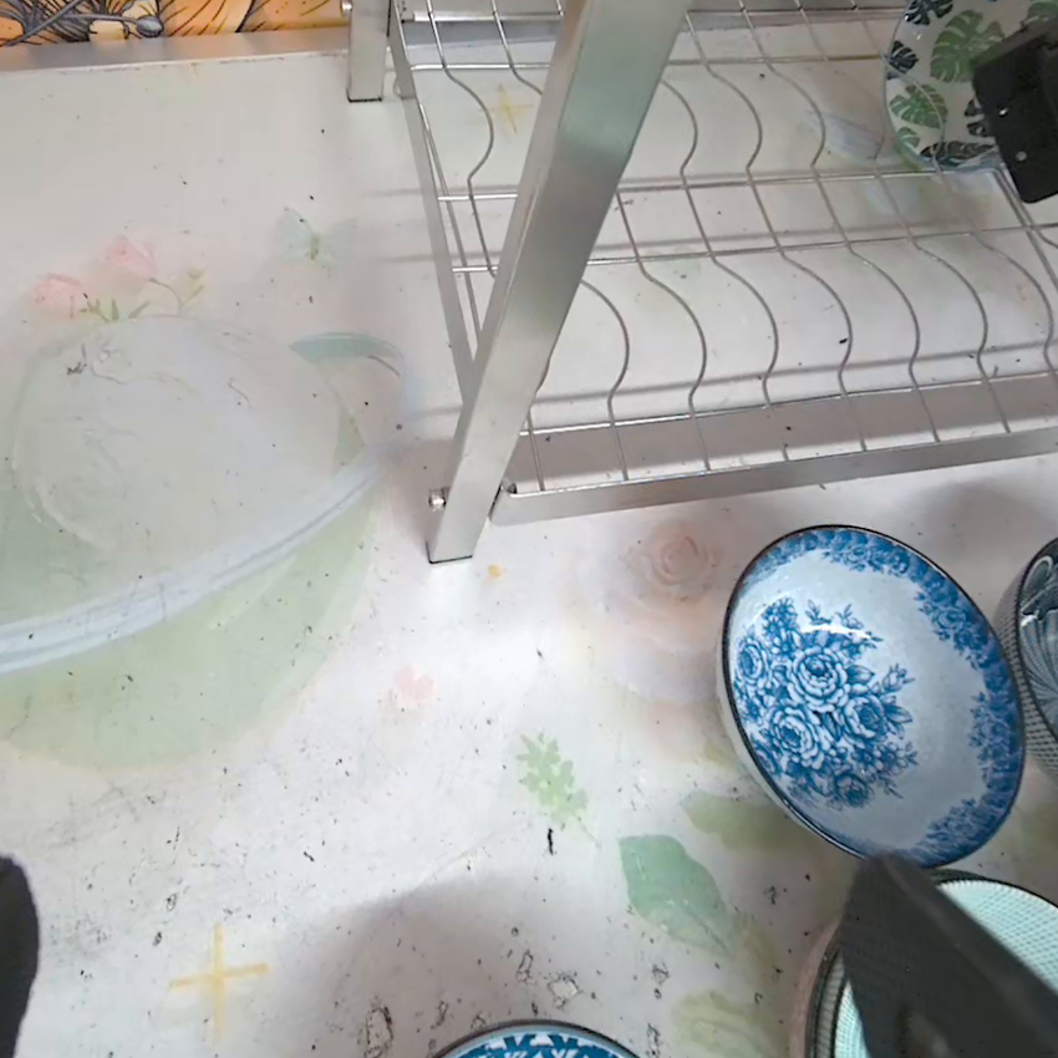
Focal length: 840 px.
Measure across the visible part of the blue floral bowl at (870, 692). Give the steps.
Physical span ≈ 10.8 cm
Edges: (734, 731), (1007, 664)
Apparent span = sqrt((1007 - 734)^2 + (731 - 664)^2) = 281 px
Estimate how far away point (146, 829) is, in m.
0.32
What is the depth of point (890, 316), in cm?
46.7
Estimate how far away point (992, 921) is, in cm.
28.0
